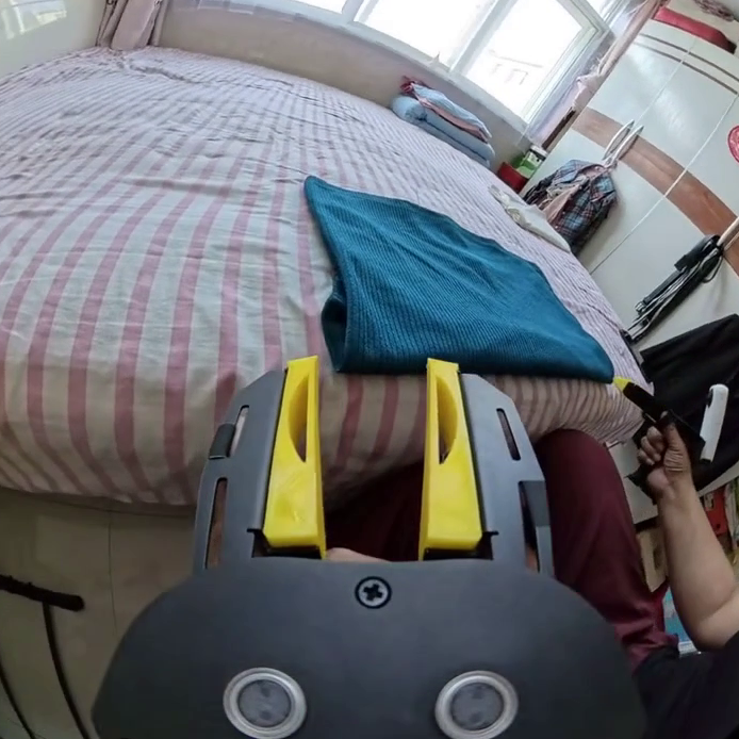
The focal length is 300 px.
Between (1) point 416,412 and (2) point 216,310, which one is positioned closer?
(2) point 216,310

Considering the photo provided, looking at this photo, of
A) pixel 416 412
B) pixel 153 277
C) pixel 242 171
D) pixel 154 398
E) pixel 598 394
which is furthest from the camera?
pixel 598 394

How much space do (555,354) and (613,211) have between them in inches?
106.85

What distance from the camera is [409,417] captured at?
1.269 feet

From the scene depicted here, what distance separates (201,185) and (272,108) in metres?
0.841

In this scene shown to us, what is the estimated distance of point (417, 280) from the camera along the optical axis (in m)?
0.489

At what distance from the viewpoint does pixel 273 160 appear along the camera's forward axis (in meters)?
0.588

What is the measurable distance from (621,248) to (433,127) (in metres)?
1.899

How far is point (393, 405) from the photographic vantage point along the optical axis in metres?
0.374

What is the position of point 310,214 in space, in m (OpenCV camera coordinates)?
(-0.109, -0.287, 0.506)

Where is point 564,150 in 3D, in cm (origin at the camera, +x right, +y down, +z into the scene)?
(215.0, -235.3, 231.4)

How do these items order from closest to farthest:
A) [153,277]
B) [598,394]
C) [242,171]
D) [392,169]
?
[153,277] < [242,171] < [598,394] < [392,169]

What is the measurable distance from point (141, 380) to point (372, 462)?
0.965 feet

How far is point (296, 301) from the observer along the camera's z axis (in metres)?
0.360

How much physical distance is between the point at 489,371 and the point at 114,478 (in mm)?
519

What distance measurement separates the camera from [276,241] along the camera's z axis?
41.2 centimetres

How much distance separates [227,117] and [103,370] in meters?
0.921

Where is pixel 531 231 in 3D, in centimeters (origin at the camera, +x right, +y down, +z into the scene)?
(86.7, -72.4, 135.9)

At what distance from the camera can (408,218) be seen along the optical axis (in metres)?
0.633

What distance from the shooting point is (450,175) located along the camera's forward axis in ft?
4.126

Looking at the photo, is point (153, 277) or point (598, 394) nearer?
point (153, 277)

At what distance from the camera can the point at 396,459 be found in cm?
40.5

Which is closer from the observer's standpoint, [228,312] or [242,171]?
[228,312]
